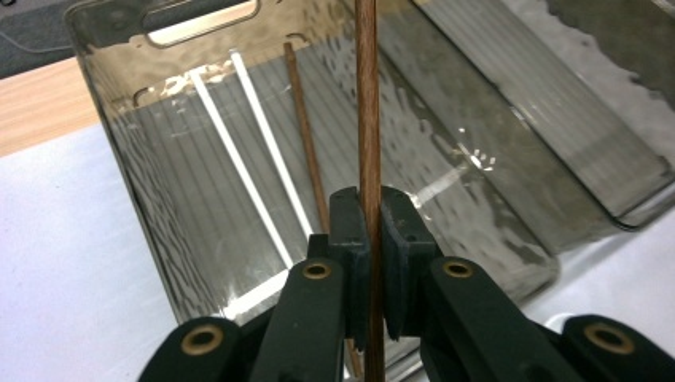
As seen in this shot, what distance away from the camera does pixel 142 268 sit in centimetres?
21.5

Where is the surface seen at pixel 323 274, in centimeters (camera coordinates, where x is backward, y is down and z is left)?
(-7.1, 1.7, 0.3)

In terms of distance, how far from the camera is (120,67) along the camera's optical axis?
0.807ft

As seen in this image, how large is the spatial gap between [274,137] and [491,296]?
0.705 feet

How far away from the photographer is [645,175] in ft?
0.858

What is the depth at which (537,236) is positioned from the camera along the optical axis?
0.699 feet

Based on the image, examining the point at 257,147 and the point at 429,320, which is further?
the point at 257,147

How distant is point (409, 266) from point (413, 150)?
0.191 m

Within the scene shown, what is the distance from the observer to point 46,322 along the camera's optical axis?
199 mm

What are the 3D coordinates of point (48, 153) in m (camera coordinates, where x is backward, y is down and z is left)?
(-0.241, -0.027, 0.203)

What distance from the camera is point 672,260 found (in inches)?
9.37

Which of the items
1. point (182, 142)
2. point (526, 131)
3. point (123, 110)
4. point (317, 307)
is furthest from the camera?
point (182, 142)

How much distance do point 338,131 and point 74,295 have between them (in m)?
0.200

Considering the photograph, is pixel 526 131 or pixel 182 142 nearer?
pixel 526 131

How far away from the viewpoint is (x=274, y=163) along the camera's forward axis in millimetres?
247

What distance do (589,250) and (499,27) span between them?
0.686 ft

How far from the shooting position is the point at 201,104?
0.867 feet
